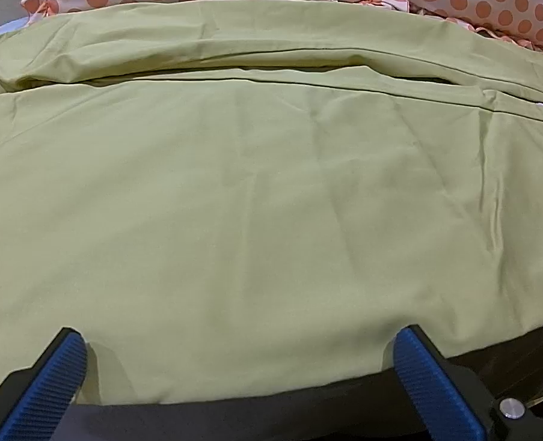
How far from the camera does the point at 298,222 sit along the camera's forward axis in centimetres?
14.8

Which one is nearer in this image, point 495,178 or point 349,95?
point 495,178

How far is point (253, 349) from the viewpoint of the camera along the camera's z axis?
10.9 cm

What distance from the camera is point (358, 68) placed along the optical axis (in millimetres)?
252

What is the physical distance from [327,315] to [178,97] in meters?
0.164

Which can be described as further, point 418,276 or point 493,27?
point 493,27

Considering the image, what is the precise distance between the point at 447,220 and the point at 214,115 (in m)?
0.134

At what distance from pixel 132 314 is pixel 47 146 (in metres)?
0.124

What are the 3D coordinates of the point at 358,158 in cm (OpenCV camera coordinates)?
(4.3, -3.1, 17.9)

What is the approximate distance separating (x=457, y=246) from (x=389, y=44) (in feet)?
0.743

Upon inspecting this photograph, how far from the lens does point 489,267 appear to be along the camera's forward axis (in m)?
0.133

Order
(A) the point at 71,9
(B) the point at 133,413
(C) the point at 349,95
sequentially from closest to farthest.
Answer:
(B) the point at 133,413
(C) the point at 349,95
(A) the point at 71,9

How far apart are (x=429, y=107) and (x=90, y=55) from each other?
0.801 ft

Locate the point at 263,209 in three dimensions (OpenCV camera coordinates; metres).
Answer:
(-0.003, -0.004, 0.151)

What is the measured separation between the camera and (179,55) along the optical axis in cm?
23.6

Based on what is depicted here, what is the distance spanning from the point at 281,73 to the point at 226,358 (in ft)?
0.649

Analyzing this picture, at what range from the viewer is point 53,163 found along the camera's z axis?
0.167 m

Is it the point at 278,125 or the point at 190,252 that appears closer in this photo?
the point at 190,252

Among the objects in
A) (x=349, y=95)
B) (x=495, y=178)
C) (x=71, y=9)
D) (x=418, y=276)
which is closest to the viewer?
(x=418, y=276)

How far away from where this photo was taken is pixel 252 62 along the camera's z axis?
0.805 feet

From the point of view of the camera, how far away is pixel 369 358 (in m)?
0.108

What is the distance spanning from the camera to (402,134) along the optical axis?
0.649ft

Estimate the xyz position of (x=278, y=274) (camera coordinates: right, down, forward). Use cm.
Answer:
(0.3, 1.9, 13.0)
